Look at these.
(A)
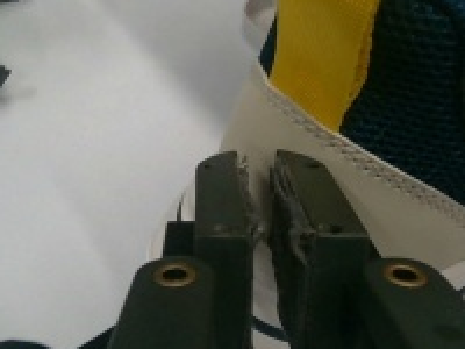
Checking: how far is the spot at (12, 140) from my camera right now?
About 25.1 centimetres

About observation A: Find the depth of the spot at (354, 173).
About 9.4 centimetres

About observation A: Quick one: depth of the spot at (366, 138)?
About 9.4 centimetres

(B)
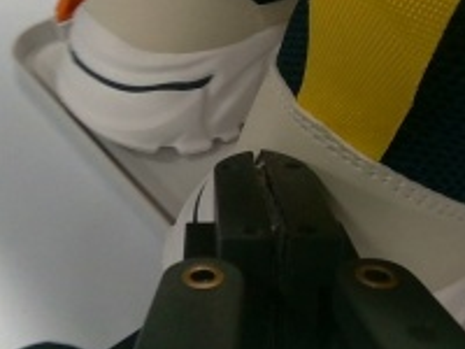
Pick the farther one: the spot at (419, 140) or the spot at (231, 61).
The spot at (231, 61)

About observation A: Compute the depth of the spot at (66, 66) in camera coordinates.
About 28.5 centimetres

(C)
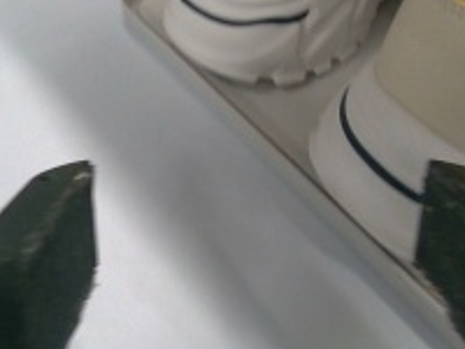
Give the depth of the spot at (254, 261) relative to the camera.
About 17.4 centimetres

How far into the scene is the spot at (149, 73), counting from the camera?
About 23.2 centimetres

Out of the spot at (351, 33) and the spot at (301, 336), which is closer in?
The spot at (301, 336)

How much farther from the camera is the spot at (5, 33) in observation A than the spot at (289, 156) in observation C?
11.4 centimetres

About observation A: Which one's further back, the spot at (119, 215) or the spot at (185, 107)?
The spot at (185, 107)

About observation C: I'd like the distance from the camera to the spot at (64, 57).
About 24.3 centimetres

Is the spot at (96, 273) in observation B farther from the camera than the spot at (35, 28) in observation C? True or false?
False

